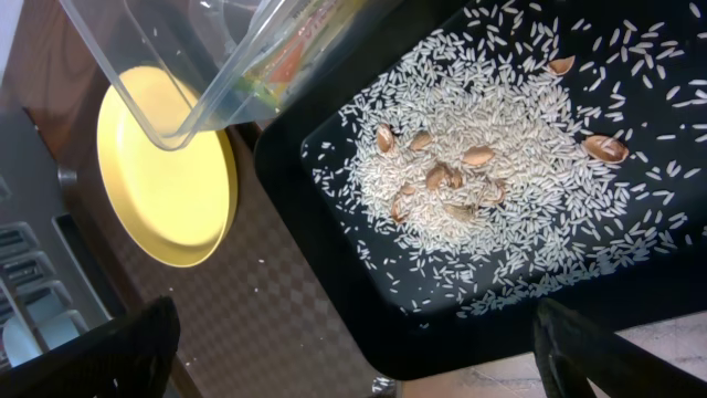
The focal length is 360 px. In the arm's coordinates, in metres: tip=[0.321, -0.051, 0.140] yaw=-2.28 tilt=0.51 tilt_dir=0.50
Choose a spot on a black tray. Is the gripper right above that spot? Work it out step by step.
Black tray: at (330, 275)
Going straight down, the gripper lands at: (460, 201)
Offset right in the image ≈ -0.080 m
Offset up in the image ≈ -0.060 m
Image right, in the arm's axes = (cos(yaw), sin(yaw)) = (cos(-2.28), sin(-2.28)) = (-0.651, -0.759)
Image up, in the arm's axes = (-sin(yaw), cos(yaw)) = (0.759, -0.651)
Move = offset right · image right + offset up · image up = -0.080 · (-0.651, -0.759) + (-0.060) · (0.759, -0.651) = (0.007, 0.100) m
New position = tip + move = (0.321, -0.051) + (0.007, 0.100) = (0.328, 0.049) m
Length of the move = √(0.007² + 0.100²) = 0.100 m
Lined up (within 0.02 m)? 0.100 ≥ 0.02, so no
